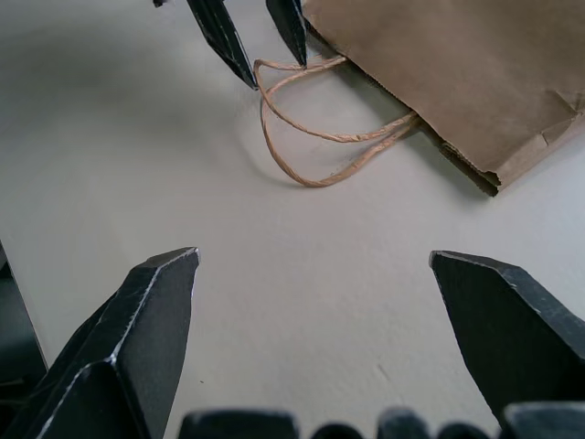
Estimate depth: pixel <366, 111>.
23.9 centimetres
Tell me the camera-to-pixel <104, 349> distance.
5.8 centimetres
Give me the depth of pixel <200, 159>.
21.3 centimetres
